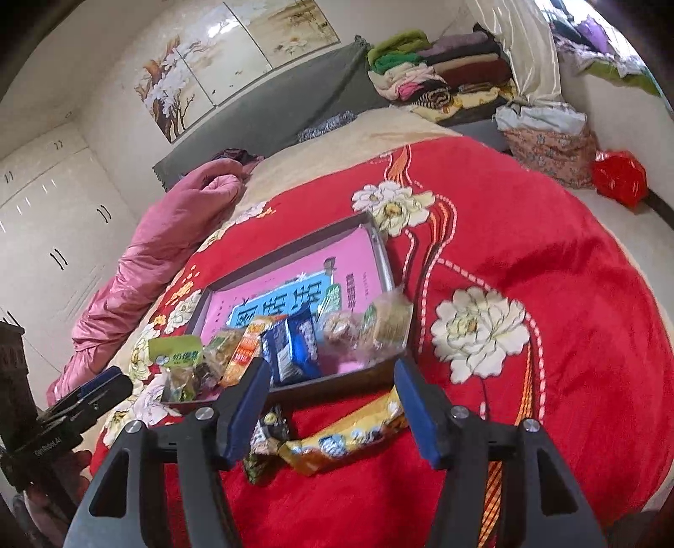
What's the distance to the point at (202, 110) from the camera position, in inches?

65.5 in

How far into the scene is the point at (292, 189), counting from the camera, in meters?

0.662 m

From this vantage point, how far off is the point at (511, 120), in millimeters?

847 mm

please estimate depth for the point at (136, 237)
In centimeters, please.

68.9 cm

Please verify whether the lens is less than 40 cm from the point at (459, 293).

yep

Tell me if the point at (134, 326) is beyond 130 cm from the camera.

nope

